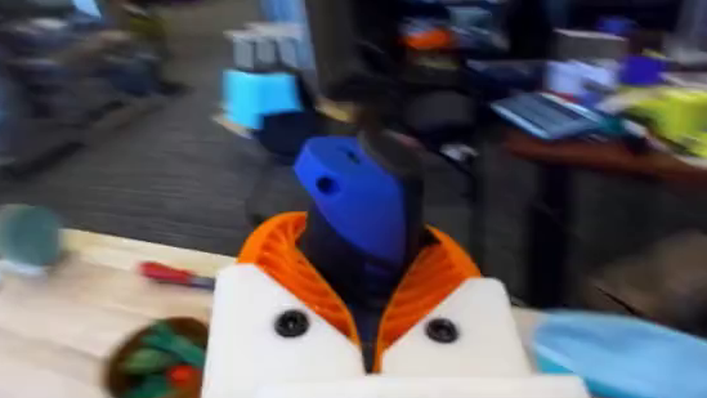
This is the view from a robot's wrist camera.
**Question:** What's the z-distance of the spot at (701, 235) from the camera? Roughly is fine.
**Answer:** Around 2.1 metres

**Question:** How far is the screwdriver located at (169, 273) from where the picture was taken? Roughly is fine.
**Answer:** Around 0.9 metres

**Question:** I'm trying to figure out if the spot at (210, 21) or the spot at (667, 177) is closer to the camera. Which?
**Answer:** The spot at (667, 177)

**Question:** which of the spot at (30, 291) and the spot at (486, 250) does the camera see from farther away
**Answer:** The spot at (486, 250)

